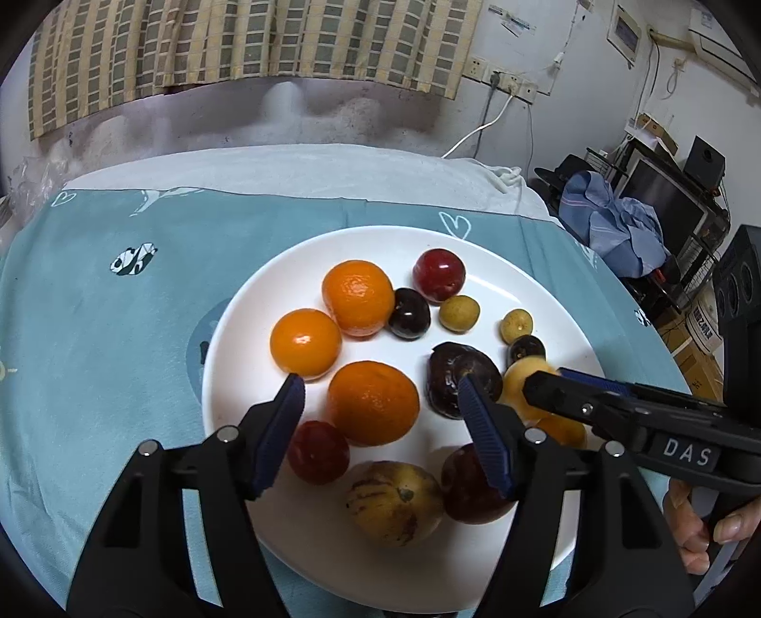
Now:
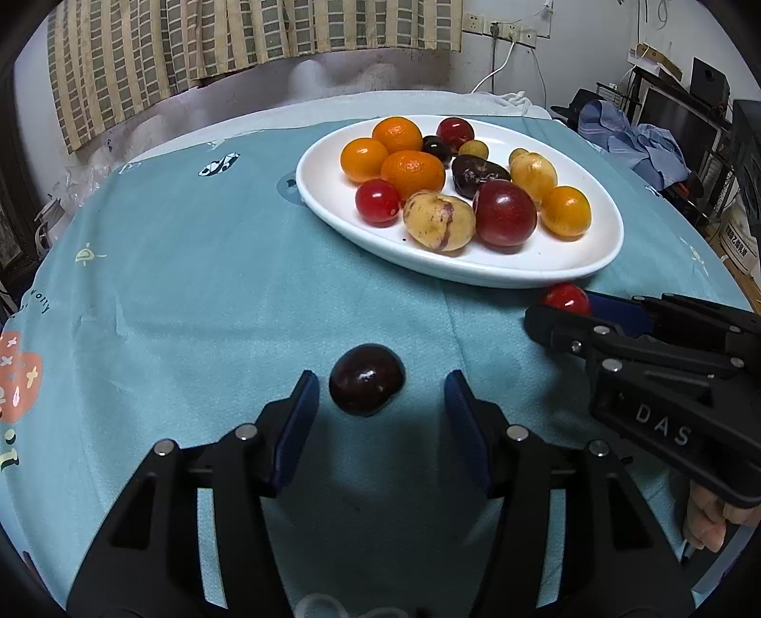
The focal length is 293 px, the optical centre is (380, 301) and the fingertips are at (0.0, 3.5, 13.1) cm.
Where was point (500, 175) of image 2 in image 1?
[489, 390]
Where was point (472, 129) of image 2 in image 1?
[463, 269]
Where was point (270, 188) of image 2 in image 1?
[179, 347]
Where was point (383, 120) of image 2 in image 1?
[339, 263]
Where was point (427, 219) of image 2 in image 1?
[386, 518]
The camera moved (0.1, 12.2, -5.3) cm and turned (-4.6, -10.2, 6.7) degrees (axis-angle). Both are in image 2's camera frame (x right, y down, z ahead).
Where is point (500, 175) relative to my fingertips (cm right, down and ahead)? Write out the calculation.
Same point in image 1: (489, 390)
Lens distortion: too large to triangulate
Estimated depth ≈ 19.4 cm
Right of the camera ≈ 9.1 cm
Down from the camera ≈ -9.6 cm
From the fingertips = (right, down, depth) − fingertips = (9.1, -9.6, 19.4) − (0.0, 3.5, 13.1) = (9.1, -13.1, 6.3) cm
If I closed now, would that point be between the fingertips? no
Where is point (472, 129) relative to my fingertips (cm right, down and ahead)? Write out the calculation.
Same point in image 1: (463, 269)
Lens distortion: too large to triangulate
Estimated depth ≈ 24.3 cm
Right of the camera ≈ 9.1 cm
Down from the camera ≈ -17.0 cm
From the fingertips = (right, down, depth) − fingertips = (9.1, -17.0, 24.3) − (0.0, 3.5, 13.1) = (9.1, -20.5, 11.2) cm
If I closed now, would that point be between the fingertips? no
